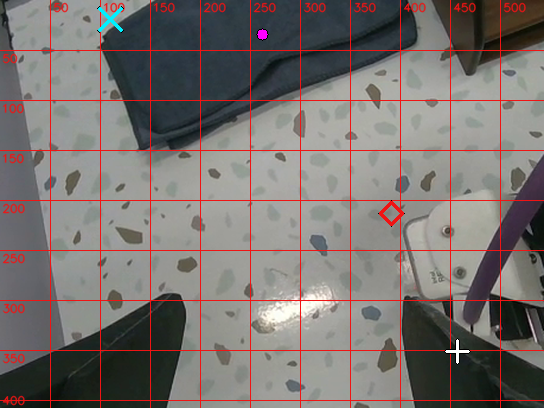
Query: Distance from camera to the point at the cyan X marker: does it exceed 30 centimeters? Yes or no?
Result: yes
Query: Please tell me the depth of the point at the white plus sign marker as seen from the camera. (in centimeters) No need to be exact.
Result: 9 centimeters
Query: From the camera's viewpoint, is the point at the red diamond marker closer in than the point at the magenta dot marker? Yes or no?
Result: yes
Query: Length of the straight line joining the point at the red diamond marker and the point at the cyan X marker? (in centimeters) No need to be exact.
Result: 38 centimeters
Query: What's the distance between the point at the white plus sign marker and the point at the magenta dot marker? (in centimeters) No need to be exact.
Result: 42 centimeters
